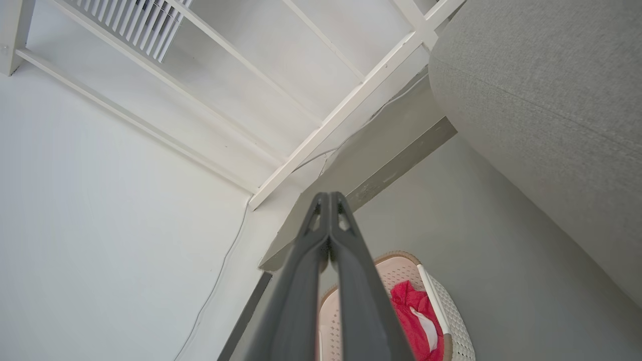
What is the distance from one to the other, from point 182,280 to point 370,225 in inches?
28.30

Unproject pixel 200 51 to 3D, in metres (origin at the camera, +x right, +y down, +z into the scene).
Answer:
(-0.446, -0.459, 0.874)

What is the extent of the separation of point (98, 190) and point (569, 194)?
42.90 inches

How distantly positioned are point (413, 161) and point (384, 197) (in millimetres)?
139

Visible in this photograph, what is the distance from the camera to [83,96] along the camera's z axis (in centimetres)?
73.3

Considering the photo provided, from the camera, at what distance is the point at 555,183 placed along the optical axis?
22.3 centimetres

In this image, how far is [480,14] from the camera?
31.9 centimetres

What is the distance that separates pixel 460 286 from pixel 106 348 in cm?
109.4

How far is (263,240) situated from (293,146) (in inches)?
17.05

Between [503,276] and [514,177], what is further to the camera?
[503,276]

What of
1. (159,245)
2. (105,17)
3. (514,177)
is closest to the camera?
(514,177)

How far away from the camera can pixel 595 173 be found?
0.570 ft

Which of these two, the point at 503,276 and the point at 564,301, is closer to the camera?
the point at 564,301

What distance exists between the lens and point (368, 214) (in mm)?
796

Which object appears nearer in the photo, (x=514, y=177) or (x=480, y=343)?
(x=514, y=177)

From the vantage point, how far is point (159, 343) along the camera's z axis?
2.778 feet

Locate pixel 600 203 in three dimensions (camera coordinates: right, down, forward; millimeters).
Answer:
(210, 20, 177)

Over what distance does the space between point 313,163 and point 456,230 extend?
0.735m

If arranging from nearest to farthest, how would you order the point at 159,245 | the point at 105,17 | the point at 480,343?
the point at 480,343, the point at 105,17, the point at 159,245

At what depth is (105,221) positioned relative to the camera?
0.769 m

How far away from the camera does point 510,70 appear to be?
0.252 metres

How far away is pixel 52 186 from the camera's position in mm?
692

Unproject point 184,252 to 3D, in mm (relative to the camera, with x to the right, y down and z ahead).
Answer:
(-514, 276, 893)
